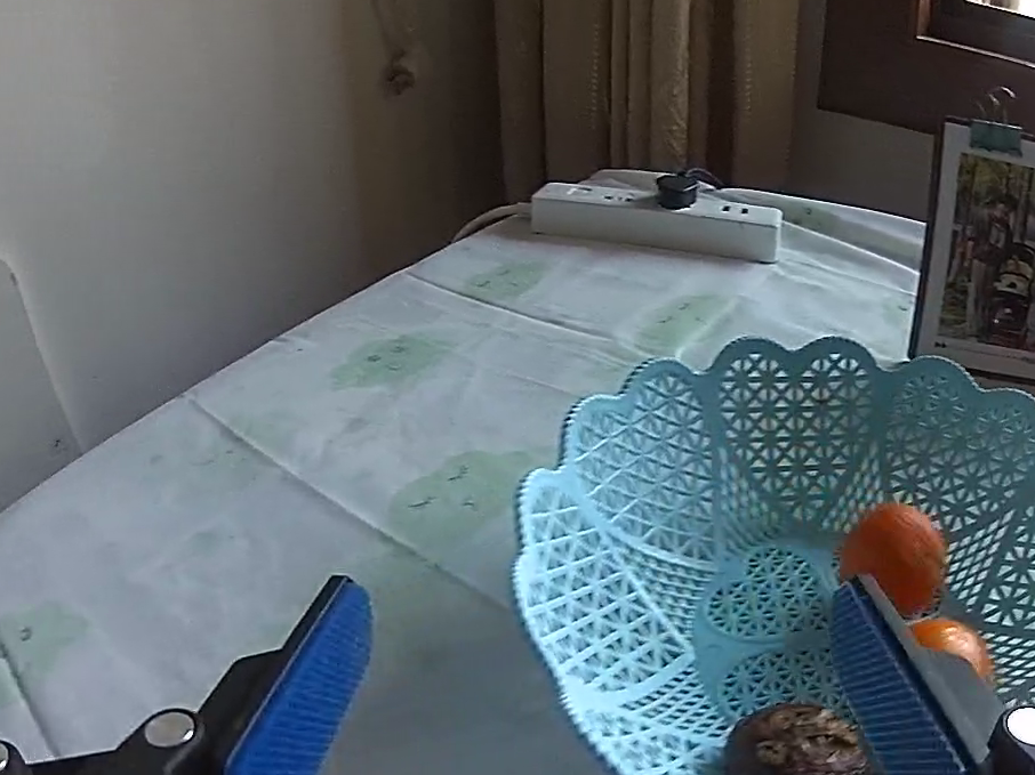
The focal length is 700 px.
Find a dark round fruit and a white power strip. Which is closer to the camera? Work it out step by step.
Dark round fruit: pixel (795, 764), depth: about 15.3 cm
White power strip: pixel (592, 212), depth: about 50.5 cm
Comparison: 15.3 < 50.5
Closer: dark round fruit
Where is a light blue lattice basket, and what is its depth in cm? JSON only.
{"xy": [674, 573], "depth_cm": 23.8}
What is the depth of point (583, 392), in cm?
34.1
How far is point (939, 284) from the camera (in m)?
0.36
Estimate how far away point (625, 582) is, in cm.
22.2
